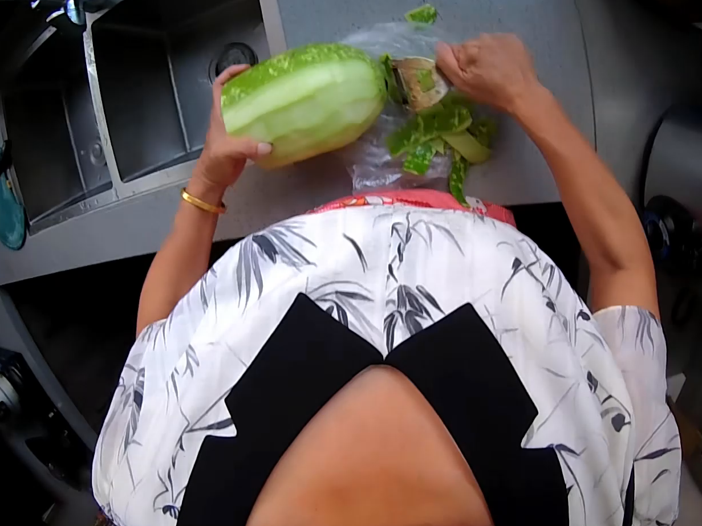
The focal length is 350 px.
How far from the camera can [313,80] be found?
0.288 meters

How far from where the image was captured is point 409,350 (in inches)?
6.85

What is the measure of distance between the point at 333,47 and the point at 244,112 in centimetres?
10.7

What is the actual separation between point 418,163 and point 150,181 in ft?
1.380

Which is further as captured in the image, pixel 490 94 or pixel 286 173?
pixel 286 173

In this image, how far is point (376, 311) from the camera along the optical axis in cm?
20.4

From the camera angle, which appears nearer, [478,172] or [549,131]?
[549,131]

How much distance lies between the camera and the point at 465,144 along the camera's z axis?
0.378 meters

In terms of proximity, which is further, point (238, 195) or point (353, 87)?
point (238, 195)

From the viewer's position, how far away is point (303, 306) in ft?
0.664

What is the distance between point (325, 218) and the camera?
0.769 ft

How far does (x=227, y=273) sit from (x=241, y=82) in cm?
20.7

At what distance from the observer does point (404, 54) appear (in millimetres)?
335

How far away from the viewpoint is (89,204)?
0.523 meters

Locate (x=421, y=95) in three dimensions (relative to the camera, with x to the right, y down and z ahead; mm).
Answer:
(72, -170, 325)

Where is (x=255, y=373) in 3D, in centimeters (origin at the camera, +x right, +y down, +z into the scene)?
(-5.1, 5.9, 17.9)

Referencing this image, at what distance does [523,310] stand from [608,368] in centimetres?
6.9

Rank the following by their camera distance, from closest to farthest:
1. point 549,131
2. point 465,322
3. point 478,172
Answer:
point 465,322
point 549,131
point 478,172

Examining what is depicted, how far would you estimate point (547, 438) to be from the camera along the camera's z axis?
147 millimetres

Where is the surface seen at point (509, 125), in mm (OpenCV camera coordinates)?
(188, -163, 365)

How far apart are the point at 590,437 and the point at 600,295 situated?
0.637 ft

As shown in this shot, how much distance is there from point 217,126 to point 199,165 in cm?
5.0

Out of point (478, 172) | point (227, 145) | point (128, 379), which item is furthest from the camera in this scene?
point (478, 172)
